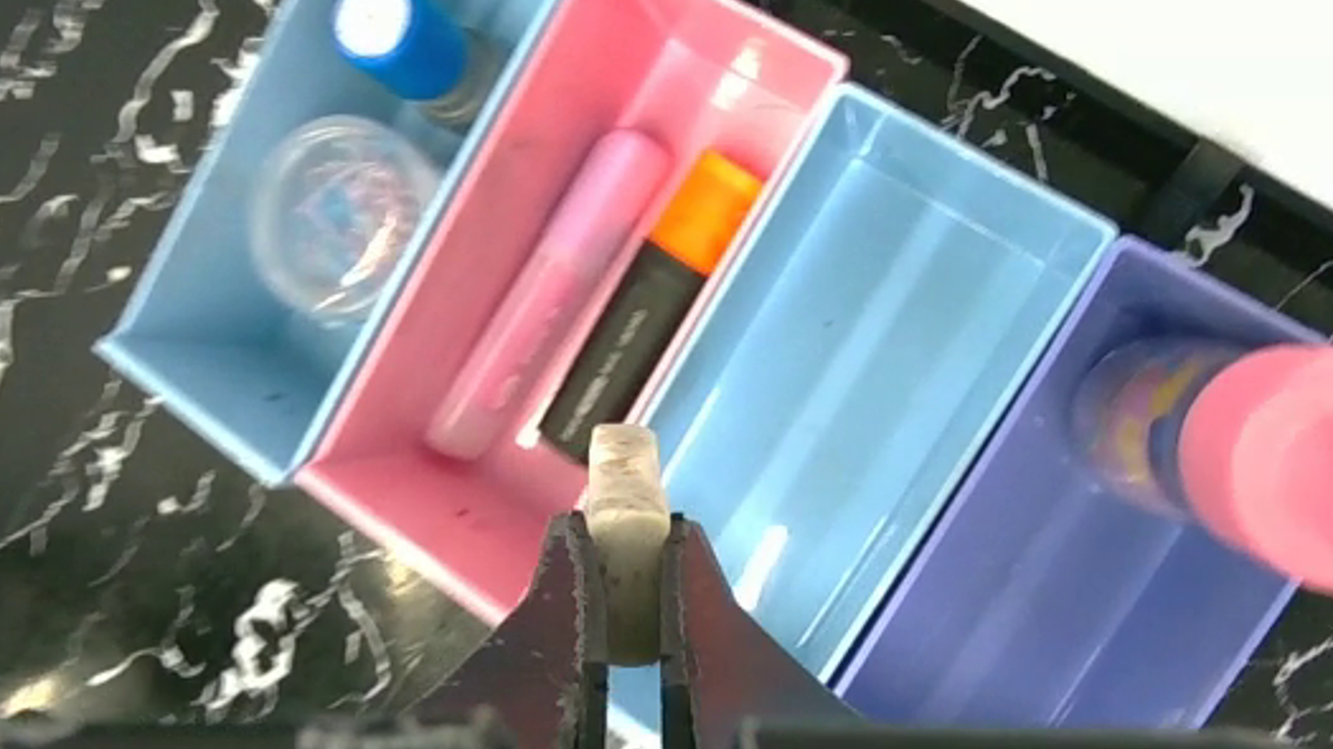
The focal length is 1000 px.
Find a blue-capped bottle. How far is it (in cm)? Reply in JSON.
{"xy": [399, 36], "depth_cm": 27.2}
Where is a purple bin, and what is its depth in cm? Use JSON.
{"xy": [1054, 605], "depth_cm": 29.6}
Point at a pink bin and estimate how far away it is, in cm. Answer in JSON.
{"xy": [648, 49], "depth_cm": 30.9}
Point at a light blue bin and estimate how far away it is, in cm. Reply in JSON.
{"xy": [209, 341], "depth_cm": 32.2}
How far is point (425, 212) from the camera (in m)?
0.290
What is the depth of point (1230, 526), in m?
0.180
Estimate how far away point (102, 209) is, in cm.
37.6
